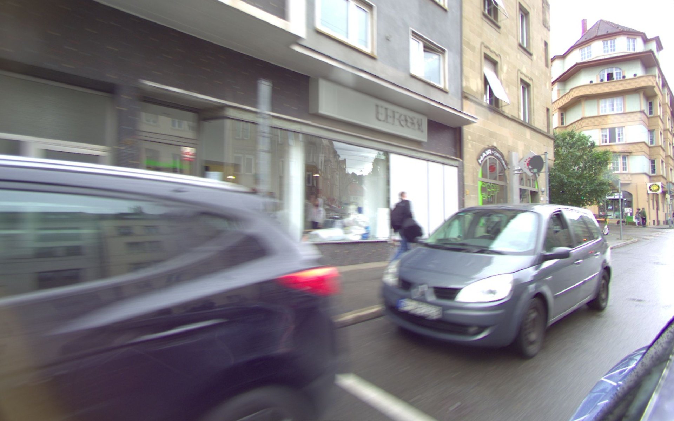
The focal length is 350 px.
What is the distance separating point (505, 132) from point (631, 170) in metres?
32.3

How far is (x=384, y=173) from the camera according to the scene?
9.78m

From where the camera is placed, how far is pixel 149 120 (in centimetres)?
765

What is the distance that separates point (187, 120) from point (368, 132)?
14.7 ft

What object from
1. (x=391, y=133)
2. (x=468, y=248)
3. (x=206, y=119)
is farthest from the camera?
(x=391, y=133)

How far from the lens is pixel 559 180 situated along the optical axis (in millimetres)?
21936

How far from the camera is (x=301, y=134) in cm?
794

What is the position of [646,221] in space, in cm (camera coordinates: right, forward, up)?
(3020, 3355, -143)

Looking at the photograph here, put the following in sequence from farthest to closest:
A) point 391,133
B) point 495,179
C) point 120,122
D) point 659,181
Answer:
point 659,181 → point 495,179 → point 391,133 → point 120,122

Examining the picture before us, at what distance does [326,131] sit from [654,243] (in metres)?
16.8

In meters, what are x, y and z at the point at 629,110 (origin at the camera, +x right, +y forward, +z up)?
(31.47, 36.94, 9.83)

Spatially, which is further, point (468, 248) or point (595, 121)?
point (595, 121)

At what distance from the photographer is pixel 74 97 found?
5.64 meters

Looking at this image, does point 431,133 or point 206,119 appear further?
point 431,133

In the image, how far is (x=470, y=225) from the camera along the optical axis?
5.75 metres

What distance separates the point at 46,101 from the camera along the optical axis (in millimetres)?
5396

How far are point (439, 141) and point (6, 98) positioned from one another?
1060 cm

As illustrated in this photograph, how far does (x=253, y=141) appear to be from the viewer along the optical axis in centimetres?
930

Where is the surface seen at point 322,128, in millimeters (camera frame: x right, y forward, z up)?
(-223, 8065, 1727)

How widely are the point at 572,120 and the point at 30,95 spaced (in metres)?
50.0

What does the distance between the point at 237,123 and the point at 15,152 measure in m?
6.86

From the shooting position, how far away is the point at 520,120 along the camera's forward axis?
1557 centimetres

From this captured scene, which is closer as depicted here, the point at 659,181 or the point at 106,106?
the point at 106,106
